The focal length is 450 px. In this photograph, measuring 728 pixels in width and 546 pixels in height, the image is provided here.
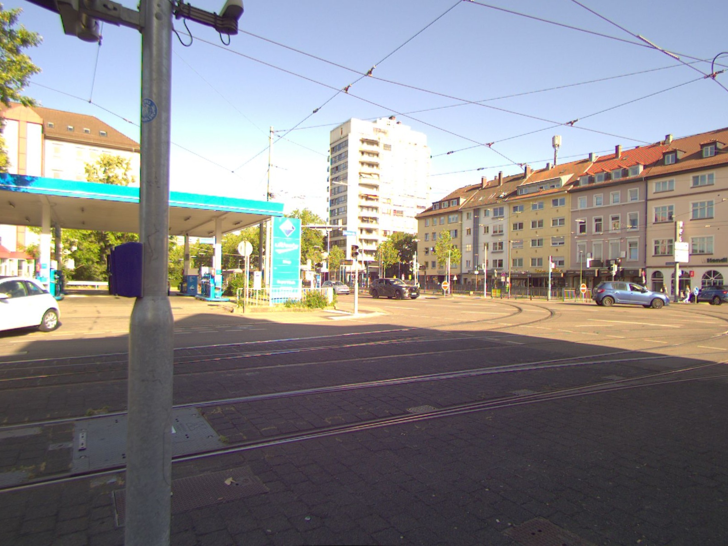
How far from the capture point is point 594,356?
324 inches

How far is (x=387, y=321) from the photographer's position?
47.7 feet

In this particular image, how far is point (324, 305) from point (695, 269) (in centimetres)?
5001

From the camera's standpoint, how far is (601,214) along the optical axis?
6070 centimetres

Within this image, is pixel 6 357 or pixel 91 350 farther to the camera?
pixel 91 350

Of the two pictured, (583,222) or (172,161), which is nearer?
(172,161)

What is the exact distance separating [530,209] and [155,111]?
7373 centimetres

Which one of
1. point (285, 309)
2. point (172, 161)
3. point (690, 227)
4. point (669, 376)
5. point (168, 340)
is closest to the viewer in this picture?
point (172, 161)

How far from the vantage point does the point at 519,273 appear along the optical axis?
75672 mm

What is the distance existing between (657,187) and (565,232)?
40.9 ft

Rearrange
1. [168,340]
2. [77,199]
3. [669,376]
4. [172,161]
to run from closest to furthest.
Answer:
1. [172,161]
2. [669,376]
3. [168,340]
4. [77,199]

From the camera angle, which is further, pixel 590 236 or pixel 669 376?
pixel 590 236

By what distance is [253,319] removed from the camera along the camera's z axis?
15.1 metres

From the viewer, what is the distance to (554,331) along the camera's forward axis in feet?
39.4

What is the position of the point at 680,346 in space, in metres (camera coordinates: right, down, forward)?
(6.78, 1.50, 9.86)

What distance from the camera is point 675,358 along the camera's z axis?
27.1 feet

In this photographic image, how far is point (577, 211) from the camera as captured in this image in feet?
208

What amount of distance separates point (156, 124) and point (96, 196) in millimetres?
21357

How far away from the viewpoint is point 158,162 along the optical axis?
161cm

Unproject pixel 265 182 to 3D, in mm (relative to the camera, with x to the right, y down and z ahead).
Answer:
(-7094, -6305, 32147)

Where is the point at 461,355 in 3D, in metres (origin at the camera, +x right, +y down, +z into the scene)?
(1.69, 1.38, 7.91)

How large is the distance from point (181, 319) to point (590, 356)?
38.7 feet

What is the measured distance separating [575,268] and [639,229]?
884 centimetres
